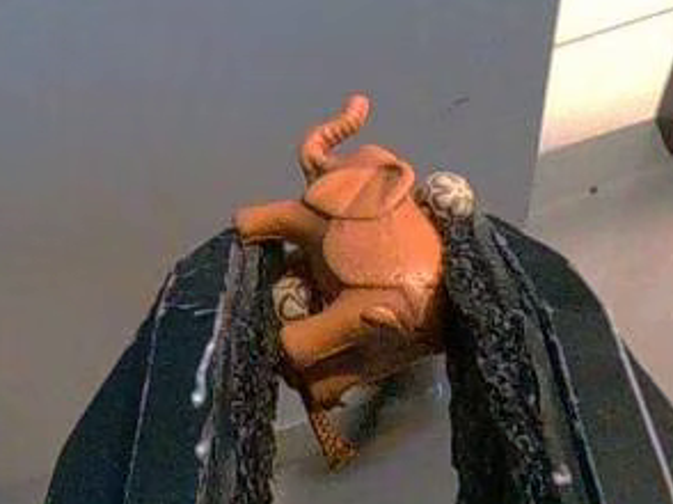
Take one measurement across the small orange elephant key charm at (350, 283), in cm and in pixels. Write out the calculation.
True size ≈ 2.6 cm
Opposite edges: (259, 206), (433, 352)
Apparent size = √((433 − 259)² + (352 − 206)²) = 227 px
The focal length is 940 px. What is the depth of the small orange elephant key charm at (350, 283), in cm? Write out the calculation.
Distance = focal length × true size ÷ apparent size = 940 × 2.6 ÷ 227 = 10.8 cm
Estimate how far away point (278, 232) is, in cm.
10.8
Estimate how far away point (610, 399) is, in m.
0.076
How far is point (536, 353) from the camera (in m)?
0.082
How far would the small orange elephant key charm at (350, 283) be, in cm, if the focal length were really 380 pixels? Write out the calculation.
Distance = focal length × true size ÷ apparent size = 380 × 2.6 ÷ 227 = 4.4 cm
